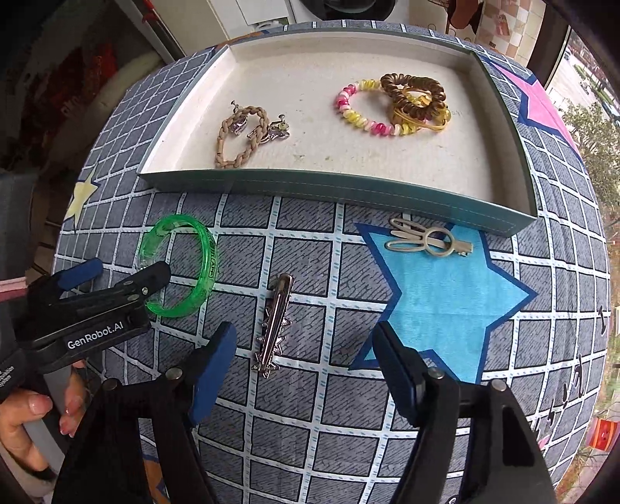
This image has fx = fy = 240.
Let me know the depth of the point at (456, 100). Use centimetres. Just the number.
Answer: 14.4
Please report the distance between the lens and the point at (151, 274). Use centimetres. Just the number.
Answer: 13.7
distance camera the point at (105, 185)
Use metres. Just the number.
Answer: 0.220
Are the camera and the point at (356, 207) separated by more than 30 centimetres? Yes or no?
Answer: No
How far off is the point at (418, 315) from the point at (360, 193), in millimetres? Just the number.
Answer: 77
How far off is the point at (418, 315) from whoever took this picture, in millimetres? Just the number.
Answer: 123
